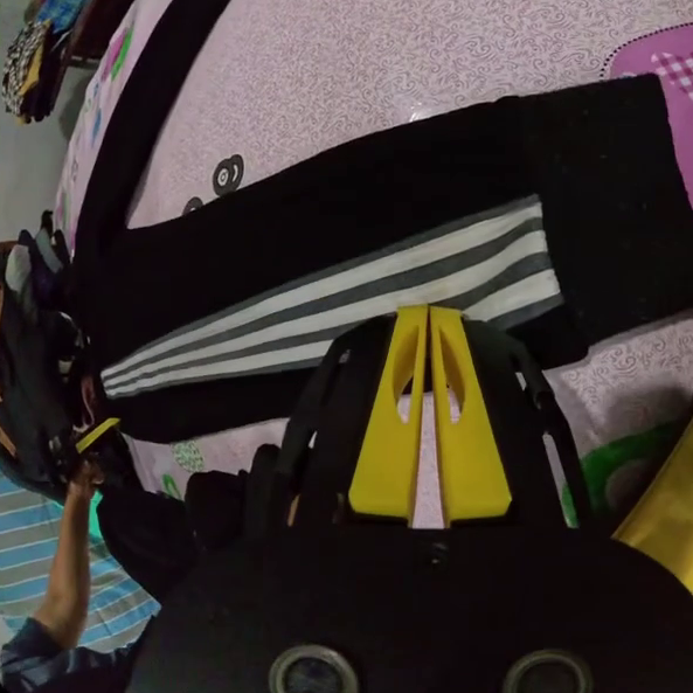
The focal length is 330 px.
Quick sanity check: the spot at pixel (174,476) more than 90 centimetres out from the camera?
No.
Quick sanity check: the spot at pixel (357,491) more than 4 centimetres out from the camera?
Yes.
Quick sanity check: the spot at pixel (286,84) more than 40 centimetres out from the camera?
No.
